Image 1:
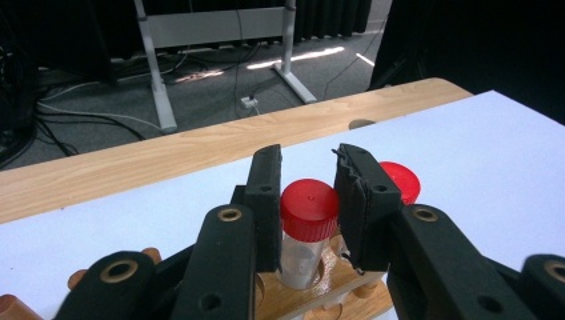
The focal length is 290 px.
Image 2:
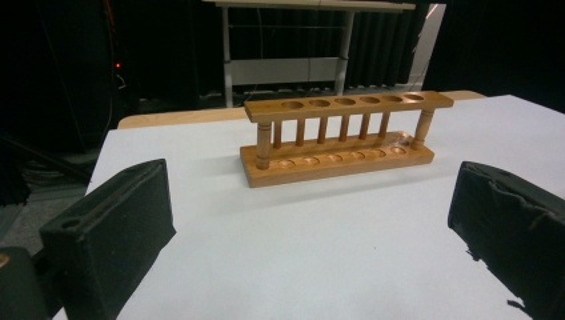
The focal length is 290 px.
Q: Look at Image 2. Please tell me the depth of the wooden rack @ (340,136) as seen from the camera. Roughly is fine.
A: 38 centimeters
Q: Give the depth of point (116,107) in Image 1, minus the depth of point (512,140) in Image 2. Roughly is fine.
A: 100 centimeters
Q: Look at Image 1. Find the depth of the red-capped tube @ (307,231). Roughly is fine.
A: 8 centimeters
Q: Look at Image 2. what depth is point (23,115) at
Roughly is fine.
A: 121 centimeters
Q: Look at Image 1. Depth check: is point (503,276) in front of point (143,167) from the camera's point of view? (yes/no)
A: yes
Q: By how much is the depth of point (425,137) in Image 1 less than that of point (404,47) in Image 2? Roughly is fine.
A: 210 centimeters
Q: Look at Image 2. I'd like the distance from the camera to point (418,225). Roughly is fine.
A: 28 centimeters
